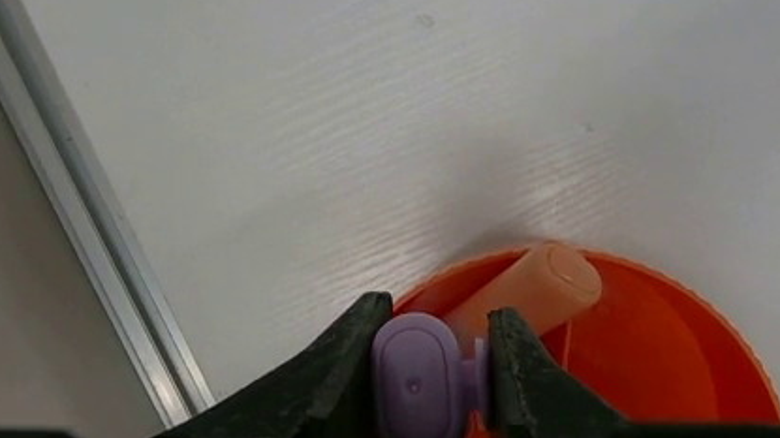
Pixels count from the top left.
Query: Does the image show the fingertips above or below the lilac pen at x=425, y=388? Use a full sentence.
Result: In the image, the fingertips are above the lilac pen at x=425, y=388.
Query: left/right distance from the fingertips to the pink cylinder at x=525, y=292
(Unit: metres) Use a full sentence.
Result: The left/right displacement of the pink cylinder at x=525, y=292 relative to the tool tip is 0.021 m to the right.
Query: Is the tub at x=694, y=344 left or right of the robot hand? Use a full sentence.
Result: To grasp the tub at x=694, y=344, the jaws have to slide right.
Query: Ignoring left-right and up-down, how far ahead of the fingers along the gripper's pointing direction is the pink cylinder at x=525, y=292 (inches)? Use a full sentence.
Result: The along-axis distance from the fingertips to the pink cylinder at x=525, y=292 works out to 1.4 in.
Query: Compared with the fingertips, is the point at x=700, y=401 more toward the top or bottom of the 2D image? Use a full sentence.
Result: The point at x=700, y=401 is closer to the bottom edge than the fingertips.
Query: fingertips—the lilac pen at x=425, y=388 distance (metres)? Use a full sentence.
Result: The lilac pen at x=425, y=388 lies roughly 0.028 m from the fingertips.
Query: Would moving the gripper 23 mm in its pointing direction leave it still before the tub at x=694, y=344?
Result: yes
